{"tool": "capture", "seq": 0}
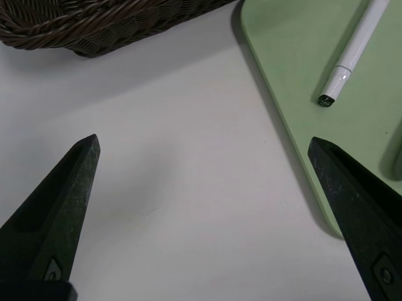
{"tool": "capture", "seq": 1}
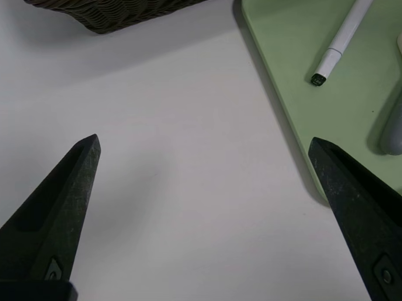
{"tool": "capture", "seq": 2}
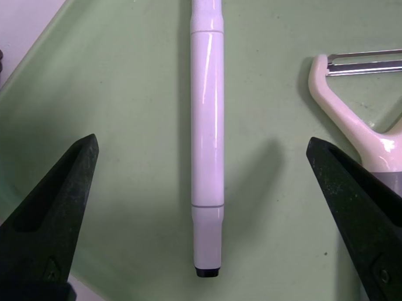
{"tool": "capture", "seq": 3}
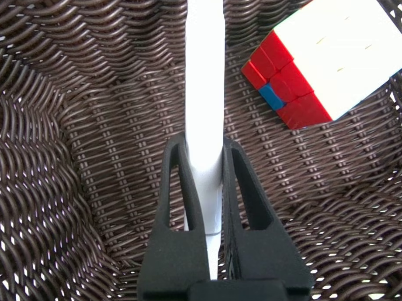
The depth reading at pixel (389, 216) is 0.18 m.
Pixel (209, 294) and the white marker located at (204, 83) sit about 0.08 m from each other.
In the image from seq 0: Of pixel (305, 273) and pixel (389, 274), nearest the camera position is pixel (389, 274).
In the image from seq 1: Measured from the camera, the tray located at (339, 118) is 0.30 m away.
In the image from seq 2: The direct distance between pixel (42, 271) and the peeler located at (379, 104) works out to 0.16 m.
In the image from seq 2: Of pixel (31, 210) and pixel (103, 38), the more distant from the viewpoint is pixel (103, 38).
